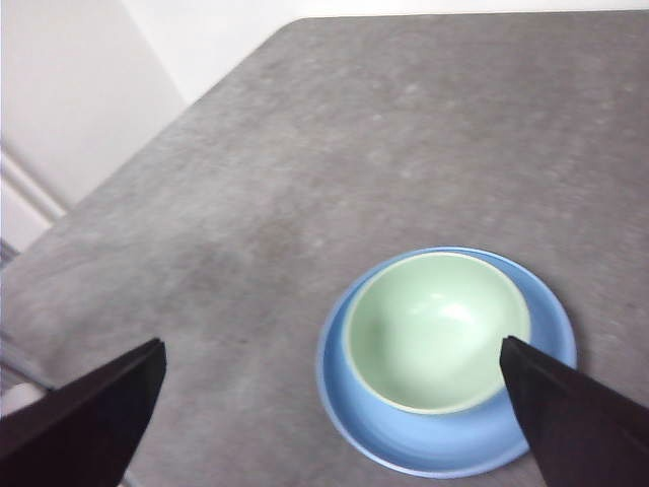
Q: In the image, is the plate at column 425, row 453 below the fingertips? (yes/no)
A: Yes.
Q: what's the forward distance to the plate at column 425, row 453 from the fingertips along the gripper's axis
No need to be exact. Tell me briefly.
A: About 155 millimeters, forward only.
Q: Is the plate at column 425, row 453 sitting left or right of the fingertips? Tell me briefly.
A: Right.
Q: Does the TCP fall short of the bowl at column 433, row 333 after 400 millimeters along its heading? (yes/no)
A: no
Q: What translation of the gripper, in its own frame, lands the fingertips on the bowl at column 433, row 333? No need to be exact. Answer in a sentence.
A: Move 87 millimeters to the right, 146 millimeters down and 239 millimeters forward.
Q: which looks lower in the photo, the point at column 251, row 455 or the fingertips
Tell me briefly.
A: The point at column 251, row 455 is lower in the photo.
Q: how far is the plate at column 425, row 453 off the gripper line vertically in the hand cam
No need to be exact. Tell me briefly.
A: Roughly 195 millimeters down.
